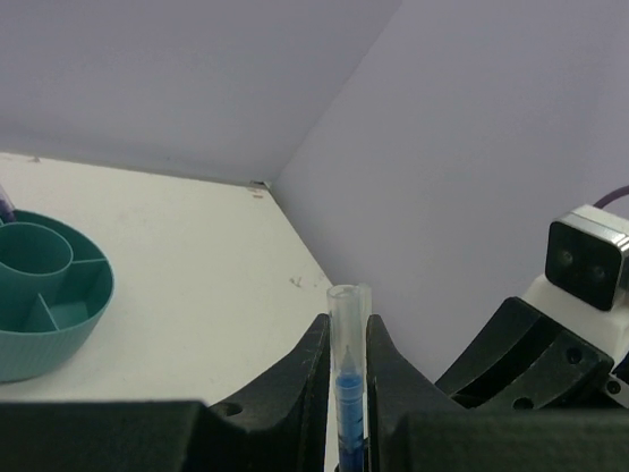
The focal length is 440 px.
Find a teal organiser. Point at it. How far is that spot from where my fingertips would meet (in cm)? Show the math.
Where the fingertips would meet: at (345, 348), depth ~ 14.8 cm
Teal organiser: at (57, 277), depth ~ 38.5 cm
Ahead = object depth - fingertip depth = 38.5 - 14.8 = 23.7 cm
Right of the fingertips ~ -26.7 cm
Down from the fingertips ~ -2.3 cm
Straight-line distance = sqrt(ahead**2 + right**2 + down**2) = sqrt(23.7**2 + (-26.7)**2 + (-2.3)**2) = 35.8 cm
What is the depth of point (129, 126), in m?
0.71
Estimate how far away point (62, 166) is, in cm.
63.0
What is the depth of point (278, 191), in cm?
103.4
